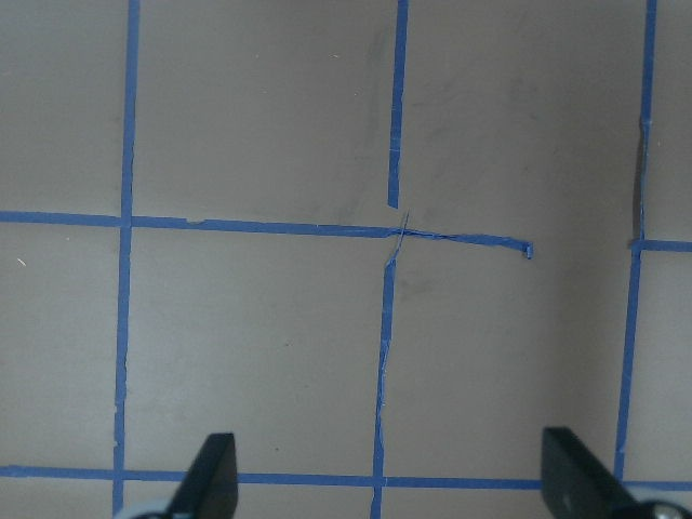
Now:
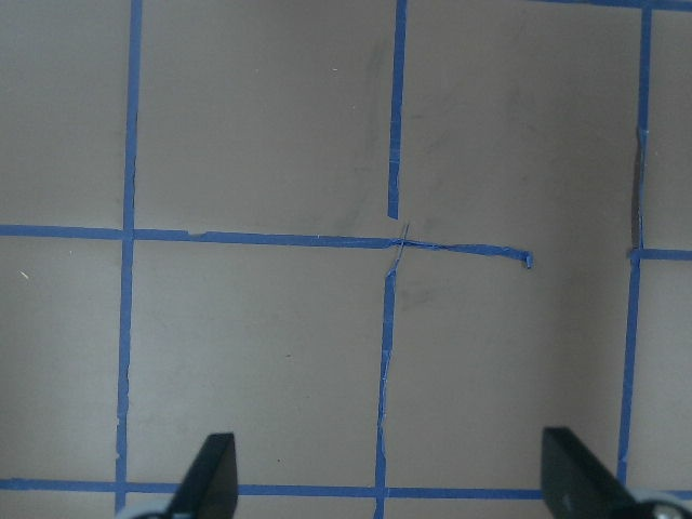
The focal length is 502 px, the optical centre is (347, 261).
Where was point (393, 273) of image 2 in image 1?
[392, 262]
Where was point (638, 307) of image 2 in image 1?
[638, 299]
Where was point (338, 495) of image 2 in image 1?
[336, 484]
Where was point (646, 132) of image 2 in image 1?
[649, 122]
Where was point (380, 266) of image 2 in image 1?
[379, 255]
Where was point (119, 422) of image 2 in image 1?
[117, 410]
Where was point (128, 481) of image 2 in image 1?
[125, 469]
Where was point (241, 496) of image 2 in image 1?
[240, 485]
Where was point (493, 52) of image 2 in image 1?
[496, 40]
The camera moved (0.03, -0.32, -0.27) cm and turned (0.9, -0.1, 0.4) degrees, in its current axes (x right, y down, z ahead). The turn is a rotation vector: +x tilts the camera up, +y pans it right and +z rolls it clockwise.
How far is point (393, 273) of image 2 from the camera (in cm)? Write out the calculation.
Match in image 1: (392, 262)
Lens distortion: small
Corrected for the turn = (392, 262) rotated by (-0.9, 0.1, -0.4) degrees = (393, 270)
Parallax in y = 270 − 273 = -3 px, too small to triangulate
Estimated depth ≈ 47.6 cm
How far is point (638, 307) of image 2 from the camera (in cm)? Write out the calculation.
Match in image 1: (638, 299)
Lens distortion: small
Corrected for the turn = (638, 299) rotated by (-0.9, 0.1, -0.4) degrees = (640, 305)
Parallax in x = 640 − 638 = 2 px, too small to triangulate
Estimated depth ≈ 48.7 cm
